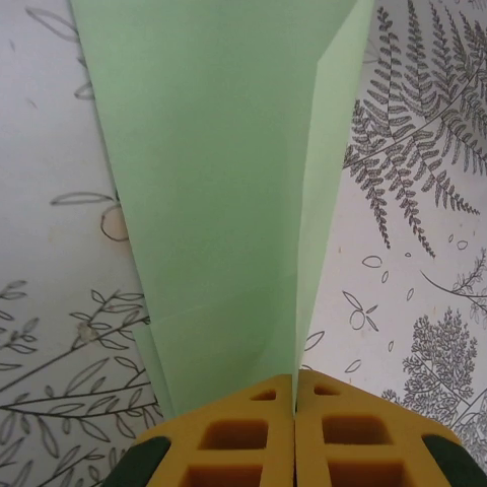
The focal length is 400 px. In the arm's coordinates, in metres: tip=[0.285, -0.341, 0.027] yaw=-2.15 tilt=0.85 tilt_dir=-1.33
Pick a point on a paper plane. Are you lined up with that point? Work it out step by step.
Paper plane: at (221, 183)
Going straight down, the gripper lands at: (260, 382)
Error right in the picture: about -0.012 m
Error up in the picture: about 0.052 m
Picture right, in the arm's axes = (cos(yaw), sin(yaw)) = (cos(-2.15), sin(-2.15)) = (-0.547, -0.837)
Picture up, in the arm's axes = (-sin(yaw), cos(yaw)) = (0.837, -0.547)
Move = error right * picture right + error up * picture up = -0.012 * (-0.547, -0.837) + 0.052 * (0.837, -0.547) = (0.050, -0.018) m
Target = tip + move = (0.285, -0.341) + (0.050, -0.018) = (0.335, -0.359) m
Distance to move = sqrt(0.050^2 + (-0.018)^2) = 0.053 m
Lined up (within 0.02 m)? 0.053 >= 0.02, so no
